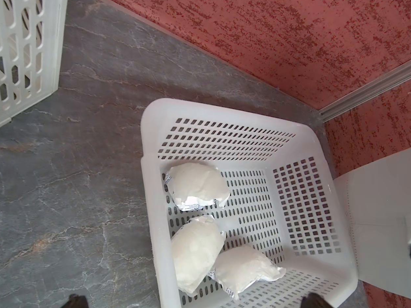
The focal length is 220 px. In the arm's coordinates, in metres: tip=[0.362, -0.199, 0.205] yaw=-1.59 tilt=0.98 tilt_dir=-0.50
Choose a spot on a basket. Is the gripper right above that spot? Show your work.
Basket: pixel (155, 230)
Going straight down, the gripper lands at: (96, 284)
Gap right in the picture ≈ 0.019 m
Gap up in the picture ≈ 0.043 m
Picture right, in the arm's axes = (cos(yaw), sin(yaw)) = (cos(-1.59), sin(-1.59)) = (-0.019, -1.000)
Picture up, in the arm's axes = (-sin(yaw), cos(yaw)) = (1.000, -0.019)
Move = gap right × picture right + gap up × picture up = 0.019 × (-0.019, -1.000) + 0.043 × (1.000, -0.019) = (0.043, -0.020) m
New position = tip + move = (0.362, -0.199) + (0.043, -0.020) = (0.405, -0.219) m
Length of the move = √(0.043² + (-0.020)²) = 0.047 m
Lined up (within 0.02 m)? 0.047 ≥ 0.02, so no
